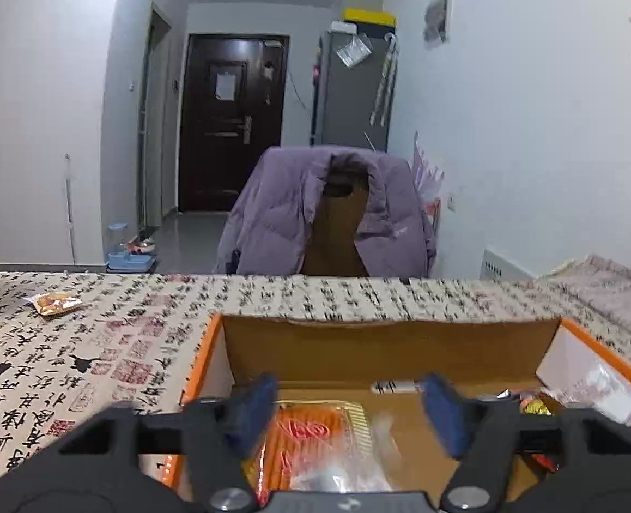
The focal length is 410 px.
> Could you estimate how far the orange cardboard box near (393,348) is from the camera, in m? Tell me briefly.
Somewhere near 0.34 m.
> Where along the depth axis is point (373,145), counting from the camera, in m? Tell me briefly.
The camera is 2.98 m from point (373,145).
> How much distance separates the camera from the orange-striped packet near (300,441), in m? Tell me briefly.
0.24 m from the camera.
> Distance, point (551,212) to the orange cardboard box near (393,348), in m? Tell me briefly.
They're about 1.08 m apart.
> Camera-to-point (141,358) range, in m? Tell me briefly.
Somewhere near 0.37 m.
